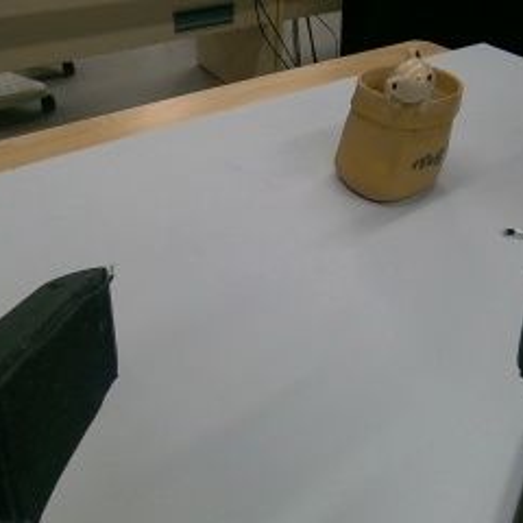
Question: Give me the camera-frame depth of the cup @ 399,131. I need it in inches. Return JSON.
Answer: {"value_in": 12.5}

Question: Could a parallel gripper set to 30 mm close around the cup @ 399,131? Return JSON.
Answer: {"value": false}

